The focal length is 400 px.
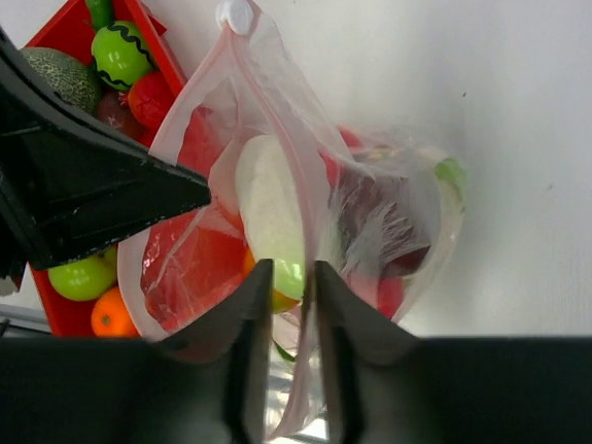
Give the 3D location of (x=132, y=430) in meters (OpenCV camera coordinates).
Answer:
(-0.013, 0.017, 0.033)

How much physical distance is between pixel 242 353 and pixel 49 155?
0.469 feet

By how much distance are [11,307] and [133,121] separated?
368mm

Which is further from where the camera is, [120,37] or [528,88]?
[120,37]

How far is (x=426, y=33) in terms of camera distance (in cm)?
41.6

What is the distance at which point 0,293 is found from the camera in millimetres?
162

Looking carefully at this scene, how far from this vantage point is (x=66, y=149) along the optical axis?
16.9 cm

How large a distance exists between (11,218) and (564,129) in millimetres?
423

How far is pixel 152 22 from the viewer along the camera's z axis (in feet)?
1.688

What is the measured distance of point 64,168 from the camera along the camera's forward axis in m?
0.172

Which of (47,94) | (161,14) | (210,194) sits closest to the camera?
(47,94)

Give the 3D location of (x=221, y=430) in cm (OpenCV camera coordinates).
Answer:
(-1.1, 3.2, 6.1)

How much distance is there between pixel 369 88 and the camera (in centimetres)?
43.4

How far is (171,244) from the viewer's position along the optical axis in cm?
22.8

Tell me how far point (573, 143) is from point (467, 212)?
110 mm

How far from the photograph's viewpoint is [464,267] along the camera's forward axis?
388mm

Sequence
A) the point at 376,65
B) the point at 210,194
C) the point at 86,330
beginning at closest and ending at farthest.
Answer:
the point at 210,194 < the point at 376,65 < the point at 86,330

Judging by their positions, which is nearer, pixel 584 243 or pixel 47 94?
pixel 47 94

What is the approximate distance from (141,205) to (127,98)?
349 mm

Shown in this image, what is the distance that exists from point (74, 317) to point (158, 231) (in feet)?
1.148

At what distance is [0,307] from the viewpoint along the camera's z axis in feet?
2.063

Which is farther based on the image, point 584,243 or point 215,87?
point 584,243

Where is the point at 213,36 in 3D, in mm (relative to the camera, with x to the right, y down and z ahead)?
(-106, -239, 515)
